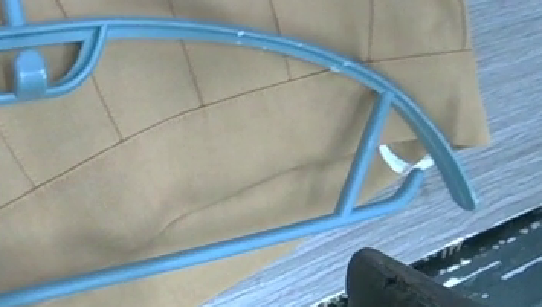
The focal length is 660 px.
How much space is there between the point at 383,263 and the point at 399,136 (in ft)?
0.610

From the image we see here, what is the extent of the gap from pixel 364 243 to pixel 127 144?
0.134m

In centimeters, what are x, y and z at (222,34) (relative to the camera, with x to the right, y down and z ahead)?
(-2.0, -4.6, 25.7)

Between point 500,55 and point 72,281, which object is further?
point 500,55

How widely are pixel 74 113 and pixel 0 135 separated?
0.093ft

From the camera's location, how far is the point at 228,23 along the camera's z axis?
0.268 meters

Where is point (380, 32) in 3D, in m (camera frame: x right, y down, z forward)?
(0.044, -0.050, 0.291)

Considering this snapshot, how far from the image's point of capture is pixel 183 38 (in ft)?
0.829

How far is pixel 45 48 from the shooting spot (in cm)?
23.1

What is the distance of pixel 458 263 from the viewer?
0.358m

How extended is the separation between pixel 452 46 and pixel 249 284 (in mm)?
135

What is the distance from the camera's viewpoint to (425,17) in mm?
294

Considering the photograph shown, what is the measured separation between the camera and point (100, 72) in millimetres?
244

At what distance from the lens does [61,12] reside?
0.775 feet

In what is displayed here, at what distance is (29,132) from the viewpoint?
0.231 m

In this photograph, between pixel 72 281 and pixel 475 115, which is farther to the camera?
pixel 475 115

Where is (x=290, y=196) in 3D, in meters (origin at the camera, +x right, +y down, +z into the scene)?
(0.008, 0.019, 0.303)

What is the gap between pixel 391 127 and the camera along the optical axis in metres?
0.312

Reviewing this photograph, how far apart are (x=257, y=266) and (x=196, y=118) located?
74mm

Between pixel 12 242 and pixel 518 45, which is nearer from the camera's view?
pixel 12 242

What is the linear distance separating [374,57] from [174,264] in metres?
0.125
